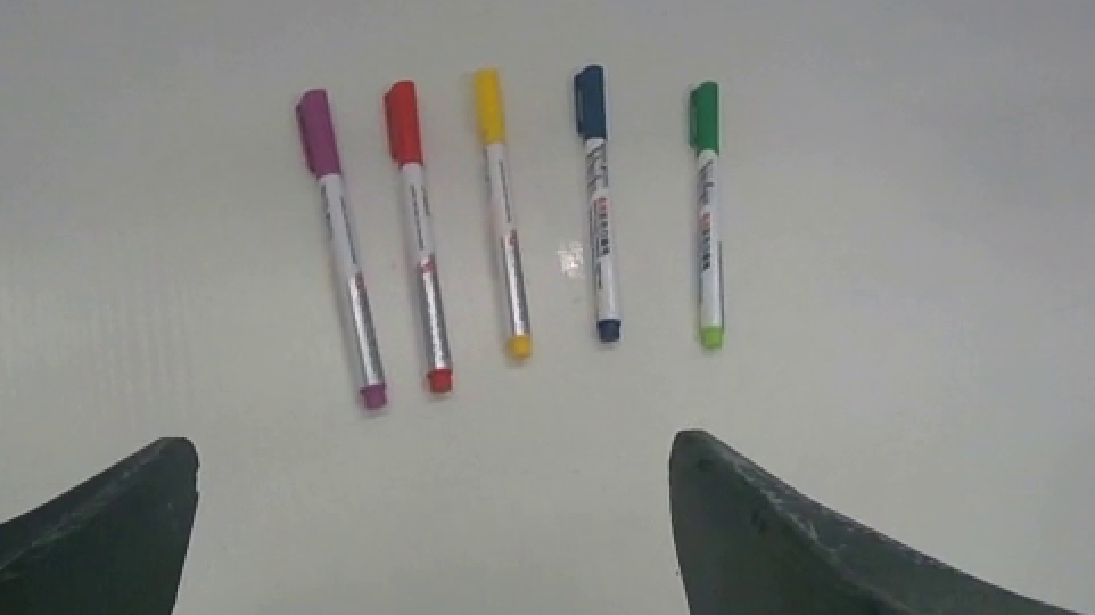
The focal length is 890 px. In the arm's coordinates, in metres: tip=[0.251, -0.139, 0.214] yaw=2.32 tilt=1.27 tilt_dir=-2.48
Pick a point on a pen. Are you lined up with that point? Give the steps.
Pen: at (315, 117)
Spot straight below the gripper: (294, 583)
Offset right in the image ≈ -0.010 m (measured parallel to the ground, though from here the point appears right of the landing spot)
Offset up in the image ≈ 0.189 m
Image right, in the arm's axes = (cos(yaw), sin(yaw)) = (cos(2.32), sin(2.32)) = (-0.681, 0.732)
Image up, in the arm's axes = (-sin(yaw), cos(yaw)) = (-0.732, -0.681)
Move = offset right × image right + offset up × image up = -0.010 × (-0.681, 0.732) + 0.189 × (-0.732, -0.681) = (-0.132, -0.136) m
Target = tip + move = (0.251, -0.139) + (-0.132, -0.136) = (0.119, -0.275) m
Length of the move = √((-0.132)² + (-0.136)²) = 0.190 m
Lined up (within 0.02 m)? 0.190 ≥ 0.02, so no
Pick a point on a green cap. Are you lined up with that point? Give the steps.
Green cap: at (704, 99)
Spot straight below the gripper: (294, 583)
Offset right in the image ≈ 0.185 m
Offset up in the image ≈ 0.243 m
Image right, in the arm's axes = (cos(yaw), sin(yaw)) = (cos(2.32), sin(2.32)) = (-0.681, 0.732)
Image up, in the arm's axes = (-sin(yaw), cos(yaw)) = (-0.732, -0.681)
Move = offset right × image right + offset up × image up = 0.185 × (-0.681, 0.732) + 0.243 × (-0.732, -0.681) = (-0.304, -0.030) m
Target = tip + move = (0.251, -0.139) + (-0.304, -0.030) = (-0.053, -0.169) m
Length of the move = √((-0.304)² + (-0.030)²) = 0.305 m
Lined up (within 0.02 m)? 0.305 ≥ 0.02, so no
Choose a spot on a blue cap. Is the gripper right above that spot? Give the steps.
Blue cap: at (593, 78)
Spot straight below the gripper: (294, 583)
Offset right in the image ≈ 0.122 m
Offset up in the image ≈ 0.240 m
Image right, in the arm's axes = (cos(yaw), sin(yaw)) = (cos(2.32), sin(2.32)) = (-0.681, 0.732)
Image up, in the arm's axes = (-sin(yaw), cos(yaw)) = (-0.732, -0.681)
Move = offset right × image right + offset up × image up = 0.122 × (-0.681, 0.732) + 0.240 × (-0.732, -0.681) = (-0.259, -0.074) m
Target = tip + move = (0.251, -0.139) + (-0.259, -0.074) = (-0.008, -0.213) m
Length of the move = √((-0.259)² + (-0.074)²) = 0.269 m
Lined up (within 0.02 m)? 0.269 ≥ 0.02, so no
